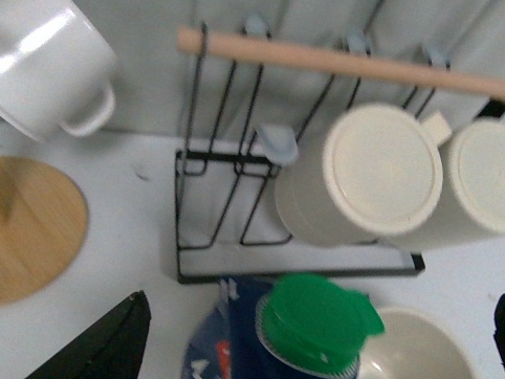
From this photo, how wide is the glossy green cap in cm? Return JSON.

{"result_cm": 3.0}

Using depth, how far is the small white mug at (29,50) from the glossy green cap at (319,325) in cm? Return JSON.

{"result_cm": 19.9}

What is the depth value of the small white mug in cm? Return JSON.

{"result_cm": 20.8}

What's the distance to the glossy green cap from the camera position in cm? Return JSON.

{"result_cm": 11.5}

